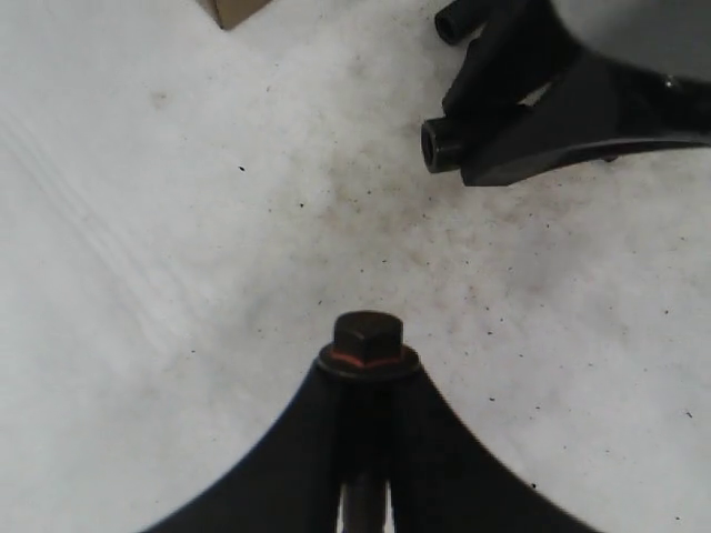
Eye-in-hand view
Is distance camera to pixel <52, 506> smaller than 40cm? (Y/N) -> Y.
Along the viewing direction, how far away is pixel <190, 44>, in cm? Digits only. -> 27.3
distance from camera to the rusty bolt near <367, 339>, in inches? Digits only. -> 4.0
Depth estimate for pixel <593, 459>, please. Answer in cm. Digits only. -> 24.4
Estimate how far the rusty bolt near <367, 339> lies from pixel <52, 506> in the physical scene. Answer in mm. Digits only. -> 203
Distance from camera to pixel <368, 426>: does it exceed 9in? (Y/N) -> N.
